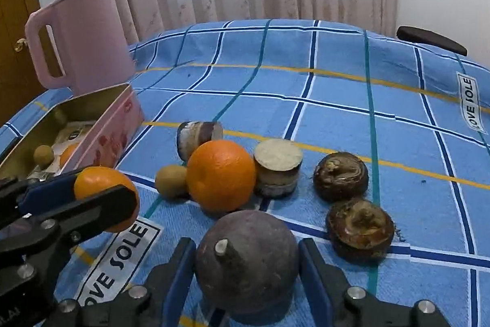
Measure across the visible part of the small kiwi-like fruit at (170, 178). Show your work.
Actual size ≈ 2.4 cm
Edges: (170, 165), (171, 198)
Apparent size = √((171 - 170)² + (198 - 165)²) = 33 px
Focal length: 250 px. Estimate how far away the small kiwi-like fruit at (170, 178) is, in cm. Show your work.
Distance from the camera = focal length × actual size / apparent size = 250 × 2.4 / 33 = 18.2 cm
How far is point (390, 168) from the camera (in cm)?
17.5
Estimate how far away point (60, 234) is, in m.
0.078
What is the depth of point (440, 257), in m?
0.115
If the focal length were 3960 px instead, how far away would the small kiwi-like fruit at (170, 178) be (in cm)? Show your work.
Distance from the camera = focal length × actual size / apparent size = 3960 × 2.4 / 33 = 288.0 cm
